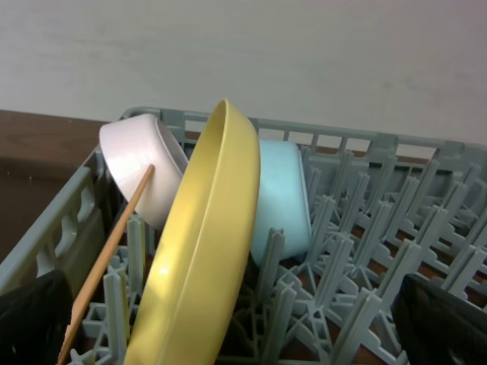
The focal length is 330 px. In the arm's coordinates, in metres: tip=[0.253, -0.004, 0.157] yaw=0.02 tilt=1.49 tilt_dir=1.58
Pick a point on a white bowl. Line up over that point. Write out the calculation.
White bowl: pixel (139, 143)
Going straight down, the gripper lands at: (225, 337)
Offset right in the picture ≈ -0.076 m
Offset up in the picture ≈ 0.198 m
Picture right, in the arm's axes = (cos(yaw), sin(yaw)) = (cos(0.02), sin(0.02)) = (1.000, 0.020)
Picture up, in the arm's axes = (-sin(yaw), cos(yaw)) = (-0.020, 1.000)
Move = offset right × picture right + offset up × picture up = -0.076 × (1.000, 0.020) + 0.198 × (-0.020, 1.000) = (-0.080, 0.196) m
New position = tip + move = (0.253, -0.004) + (-0.080, 0.196) = (0.173, 0.192) m
Distance to move = √((-0.080)² + 0.196²) = 0.212 m
Lined up to begin with (within 0.02 m)? 0.212 ≥ 0.02, so no
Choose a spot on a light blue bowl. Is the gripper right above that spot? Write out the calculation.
Light blue bowl: pixel (281, 208)
Going straight down, the gripper lands at: (225, 337)
Offset right in the picture ≈ 0.045 m
Offset up in the picture ≈ 0.151 m
Picture right, in the arm's axes = (cos(yaw), sin(yaw)) = (cos(0.02), sin(0.02)) = (1.000, 0.020)
Picture up, in the arm's axes = (-sin(yaw), cos(yaw)) = (-0.020, 1.000)
Move = offset right × picture right + offset up × picture up = 0.045 × (1.000, 0.020) + 0.151 × (-0.020, 1.000) = (0.042, 0.152) m
New position = tip + move = (0.253, -0.004) + (0.042, 0.152) = (0.295, 0.148) m
Distance to move = √(0.042² + 0.152²) = 0.158 m
Lined up (within 0.02 m)? 0.158 ≥ 0.02, so no
